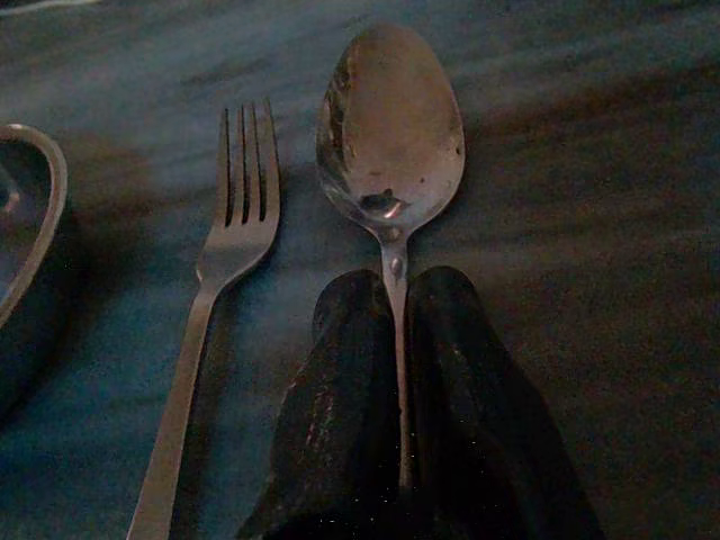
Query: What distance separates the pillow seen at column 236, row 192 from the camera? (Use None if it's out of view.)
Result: None
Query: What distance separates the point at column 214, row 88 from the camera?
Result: ~0.190 m
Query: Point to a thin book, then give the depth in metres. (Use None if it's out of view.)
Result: None
